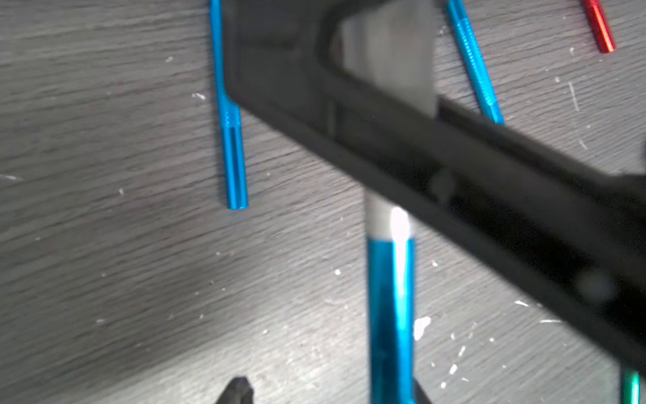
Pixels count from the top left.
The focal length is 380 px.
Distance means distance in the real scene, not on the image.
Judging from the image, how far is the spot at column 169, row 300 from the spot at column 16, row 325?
4 centimetres
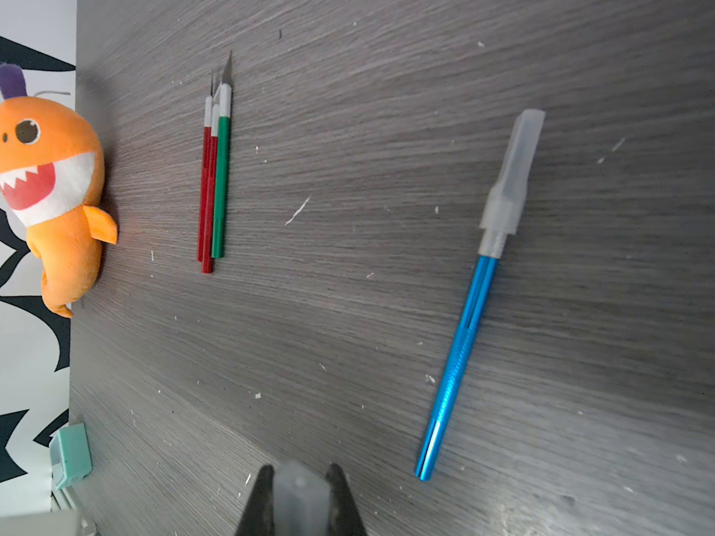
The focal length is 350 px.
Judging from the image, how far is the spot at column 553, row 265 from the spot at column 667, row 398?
5 centimetres
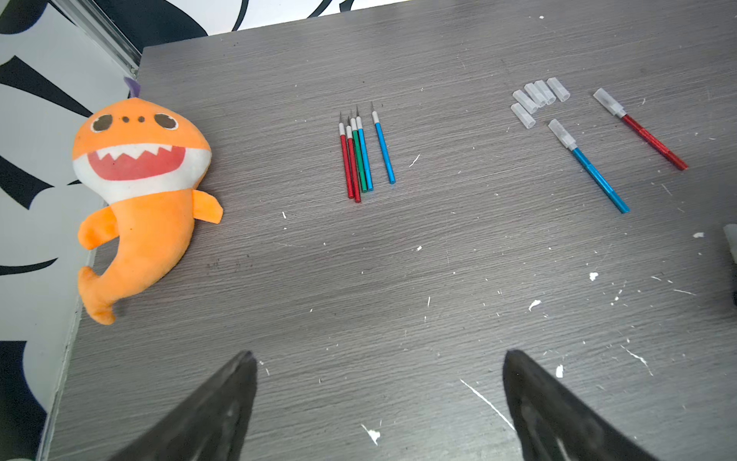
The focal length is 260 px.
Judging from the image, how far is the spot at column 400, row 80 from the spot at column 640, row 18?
43 centimetres
